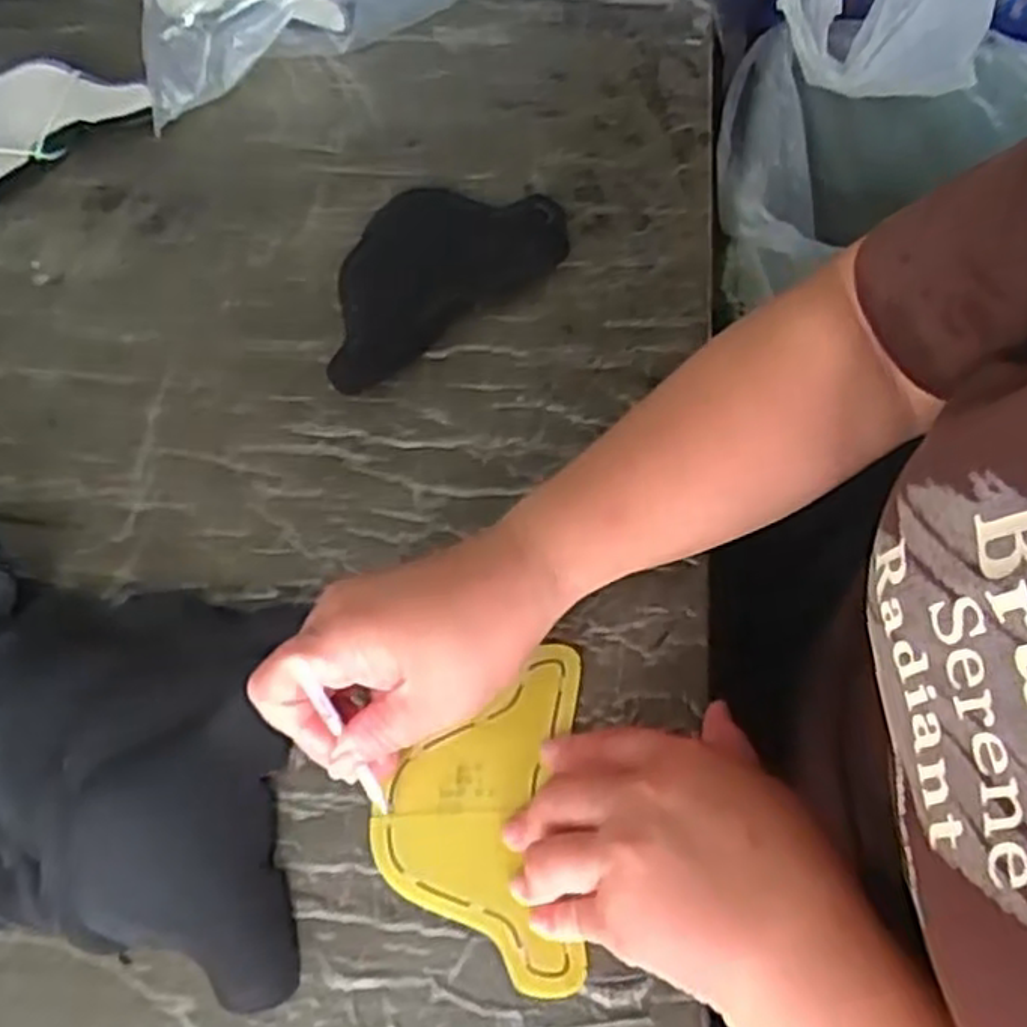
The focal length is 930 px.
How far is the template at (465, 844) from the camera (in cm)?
41.2
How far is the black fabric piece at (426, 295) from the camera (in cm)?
55.7
